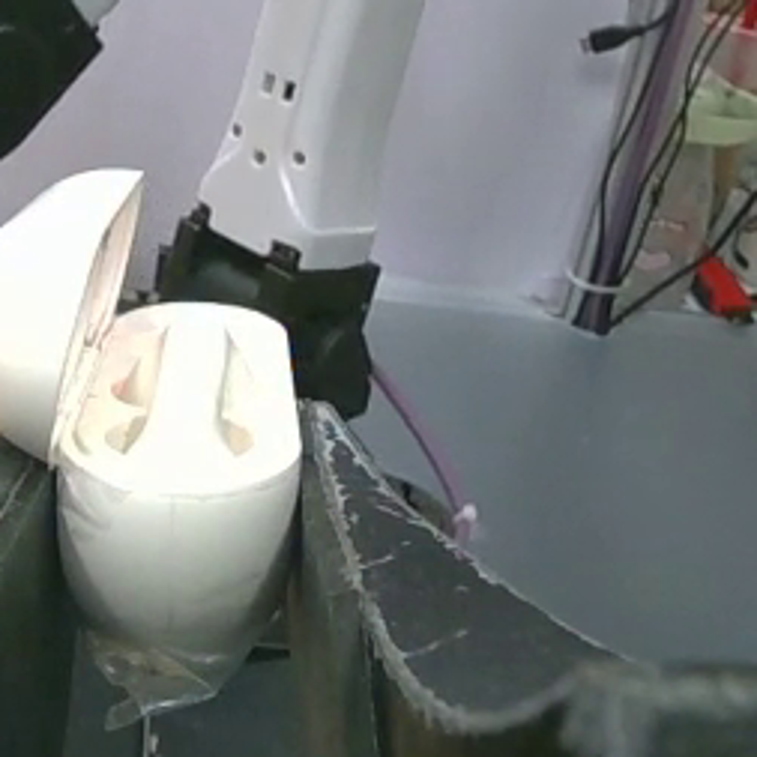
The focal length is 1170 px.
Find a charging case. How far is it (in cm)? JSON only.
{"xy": [160, 408], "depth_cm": 11.8}
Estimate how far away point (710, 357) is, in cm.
80.5
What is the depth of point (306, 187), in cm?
45.5
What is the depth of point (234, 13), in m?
0.756
